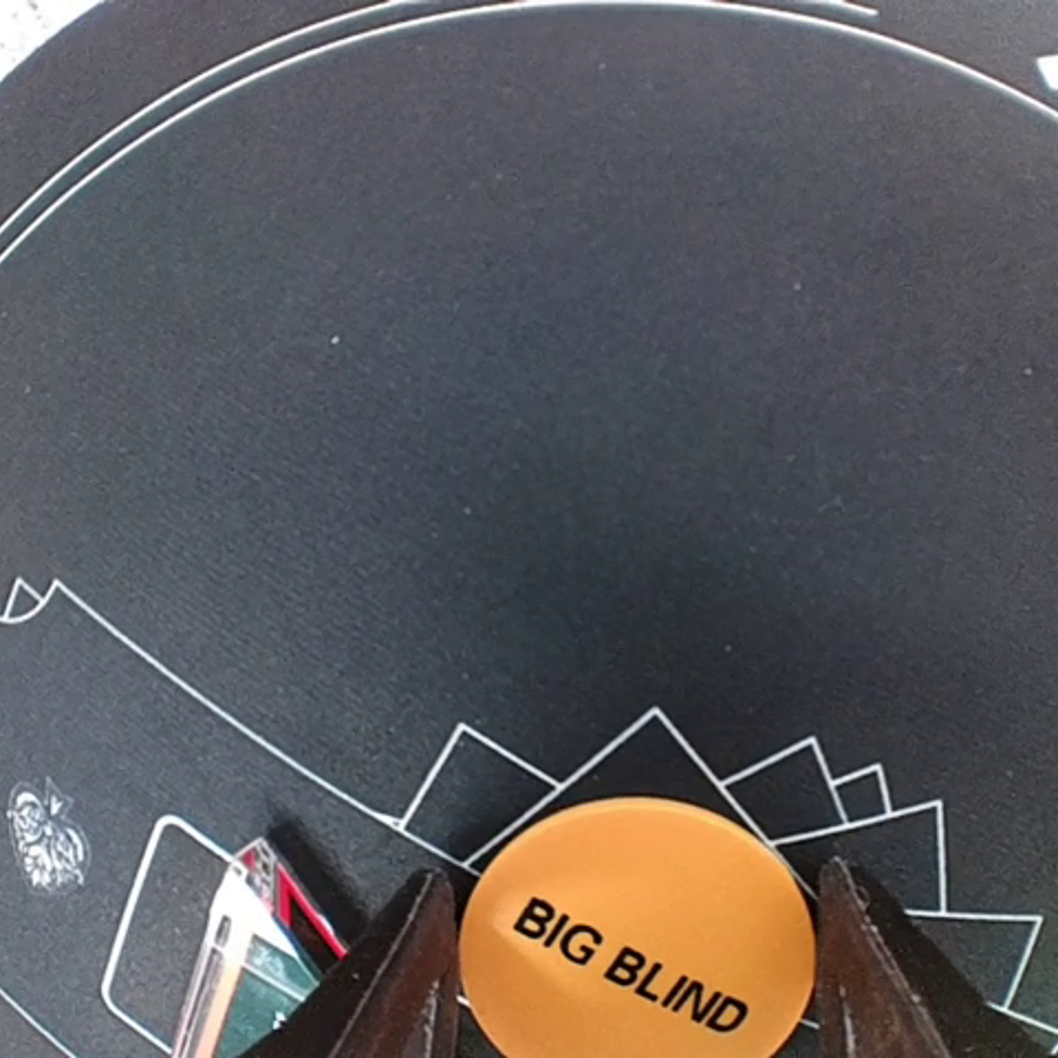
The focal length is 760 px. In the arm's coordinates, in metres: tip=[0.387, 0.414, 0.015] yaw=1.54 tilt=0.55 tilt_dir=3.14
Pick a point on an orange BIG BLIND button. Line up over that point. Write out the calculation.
Orange BIG BLIND button: at (635, 926)
Going straight down, the gripper lands at: (637, 908)
Offset right in the picture ≈ 0.000 m
Offset up in the picture ≈ -0.001 m
Picture right, in the arm's axes = (cos(yaw), sin(yaw)) = (cos(1.54), sin(1.54)) = (0.031, 1.000)
Picture up, in the arm's axes = (-sin(yaw), cos(yaw)) = (-1.000, 0.031)
Move = offset right × picture right + offset up × picture up = 0.000 × (0.031, 1.000) + (-0.001) × (-1.000, 0.031) = (0.001, 0.000) m
Goal = tip + move = (0.387, 0.414) + (0.001, 0.000) = (0.388, 0.414) m
Distance to move = √(0.001² + 0.000²) = 0.001 m
Lined up before moving (within 0.02 m)? 0.001 < 0.02, so yes
